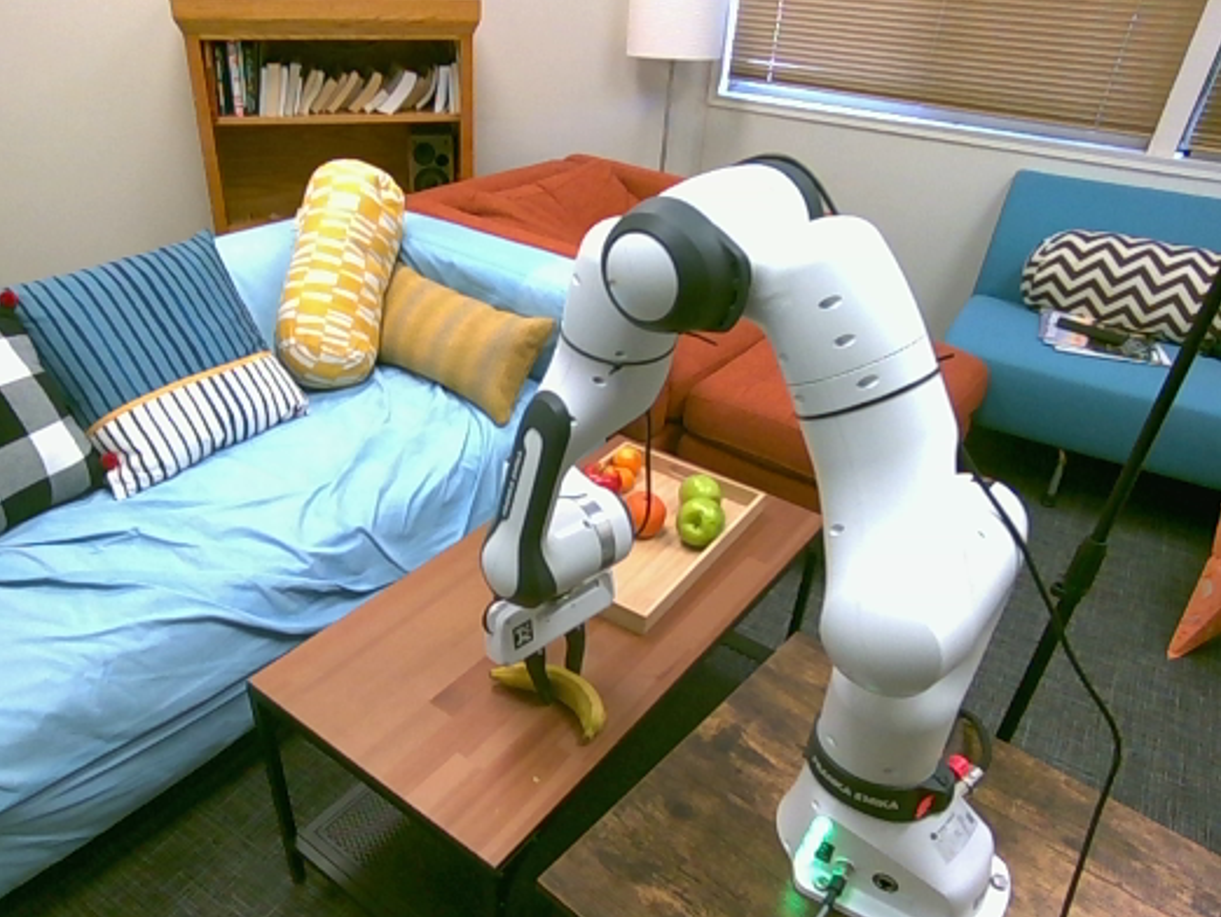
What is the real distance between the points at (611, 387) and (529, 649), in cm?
40.9
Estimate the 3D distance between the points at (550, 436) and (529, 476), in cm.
5.4
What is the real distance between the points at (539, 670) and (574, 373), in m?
0.451
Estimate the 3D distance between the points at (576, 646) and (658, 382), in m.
0.451
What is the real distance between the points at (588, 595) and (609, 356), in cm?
42.2
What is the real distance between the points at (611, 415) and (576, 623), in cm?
39.1
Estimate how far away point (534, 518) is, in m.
0.930
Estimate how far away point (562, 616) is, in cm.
116.9
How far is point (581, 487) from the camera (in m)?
1.039
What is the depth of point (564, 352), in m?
0.884
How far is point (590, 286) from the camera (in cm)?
82.8
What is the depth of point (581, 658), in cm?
122.6
